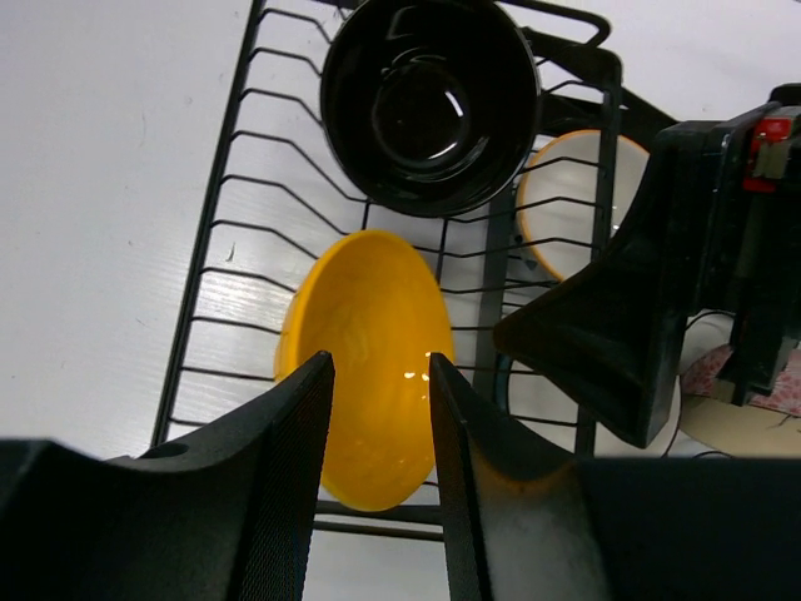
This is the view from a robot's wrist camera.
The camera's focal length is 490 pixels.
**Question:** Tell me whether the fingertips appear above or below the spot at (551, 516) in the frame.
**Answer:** above

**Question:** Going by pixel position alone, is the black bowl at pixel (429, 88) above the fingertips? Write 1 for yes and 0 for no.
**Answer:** 1

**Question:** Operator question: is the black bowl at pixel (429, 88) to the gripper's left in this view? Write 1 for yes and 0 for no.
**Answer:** 0

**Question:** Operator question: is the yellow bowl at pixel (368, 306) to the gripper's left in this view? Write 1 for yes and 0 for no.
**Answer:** 1

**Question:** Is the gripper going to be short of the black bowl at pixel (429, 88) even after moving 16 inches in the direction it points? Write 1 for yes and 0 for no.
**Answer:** 0

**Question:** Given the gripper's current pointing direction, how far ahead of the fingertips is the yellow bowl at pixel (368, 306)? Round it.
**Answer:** about 3 inches

